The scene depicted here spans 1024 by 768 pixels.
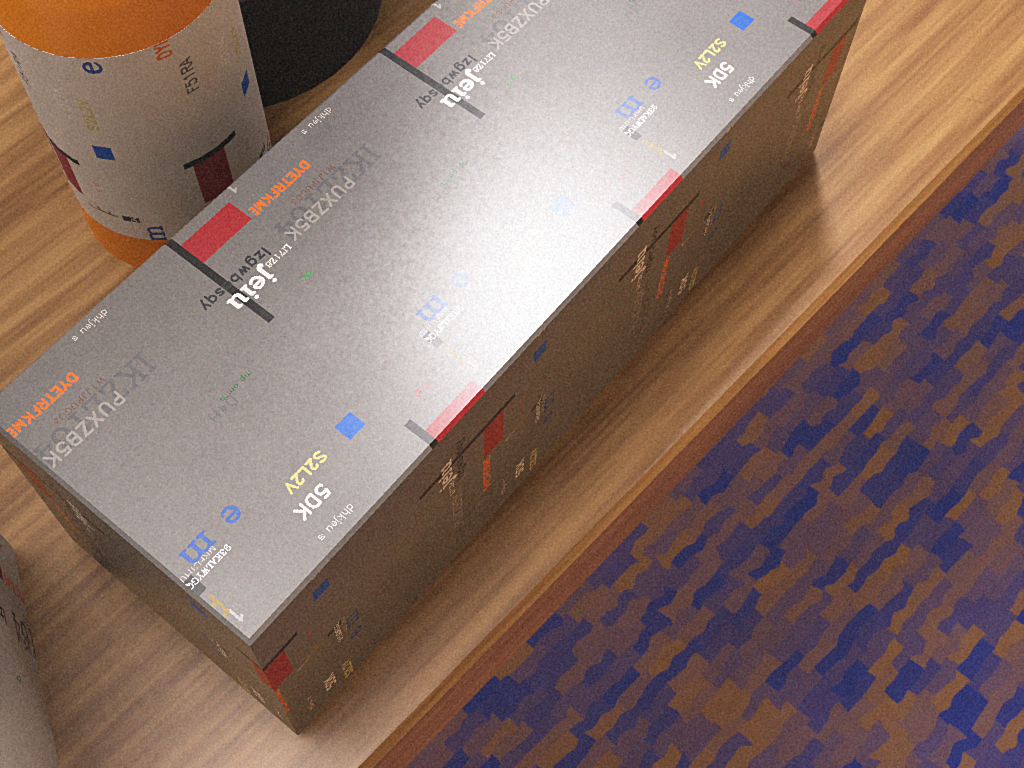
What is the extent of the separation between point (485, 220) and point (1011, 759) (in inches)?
32.37

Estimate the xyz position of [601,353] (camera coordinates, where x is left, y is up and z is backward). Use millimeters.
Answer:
(-20, 7, -308)

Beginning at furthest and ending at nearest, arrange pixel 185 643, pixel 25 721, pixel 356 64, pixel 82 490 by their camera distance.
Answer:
pixel 356 64, pixel 185 643, pixel 25 721, pixel 82 490

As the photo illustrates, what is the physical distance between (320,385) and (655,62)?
0.335ft

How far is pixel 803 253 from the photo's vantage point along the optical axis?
0.350 meters

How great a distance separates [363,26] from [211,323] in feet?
0.471

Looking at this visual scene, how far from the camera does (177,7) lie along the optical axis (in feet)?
0.891

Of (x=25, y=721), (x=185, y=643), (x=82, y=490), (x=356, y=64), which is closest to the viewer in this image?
(x=82, y=490)

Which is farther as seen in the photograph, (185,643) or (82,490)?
(185,643)

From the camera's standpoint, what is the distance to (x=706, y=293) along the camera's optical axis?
1.128 ft

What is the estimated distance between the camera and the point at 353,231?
0.888 feet

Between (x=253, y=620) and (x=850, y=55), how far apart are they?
9.45 inches

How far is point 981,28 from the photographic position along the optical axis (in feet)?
1.264

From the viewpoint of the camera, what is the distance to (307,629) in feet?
0.830

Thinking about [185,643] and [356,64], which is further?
[356,64]

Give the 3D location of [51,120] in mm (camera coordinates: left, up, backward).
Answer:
(100, 57, -299)

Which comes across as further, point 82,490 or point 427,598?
point 427,598

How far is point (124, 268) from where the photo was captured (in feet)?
1.131

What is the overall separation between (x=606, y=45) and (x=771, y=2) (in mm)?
39

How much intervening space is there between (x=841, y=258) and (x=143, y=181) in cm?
17.2

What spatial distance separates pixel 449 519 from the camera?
0.287m

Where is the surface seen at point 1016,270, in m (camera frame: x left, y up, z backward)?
(-0.420, 0.094, -1.140)

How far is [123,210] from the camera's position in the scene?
0.321 meters
